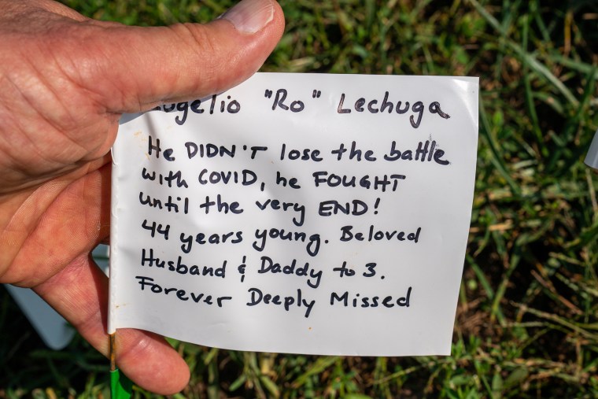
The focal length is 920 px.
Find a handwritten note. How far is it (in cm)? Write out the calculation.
Position in the image: (297, 215)
Edges: (112, 243), (470, 190)
Apparent size = √((470 − 112)² + (243 − 190)²) = 362 px
Actual size ≈ 12.5 cm
Distance from the camera = focal length × actual size / apparent size = 920 × 12.5 / 362 = 31.8 cm
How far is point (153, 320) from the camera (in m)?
0.330
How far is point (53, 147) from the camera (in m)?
0.298
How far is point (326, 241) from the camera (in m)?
0.320
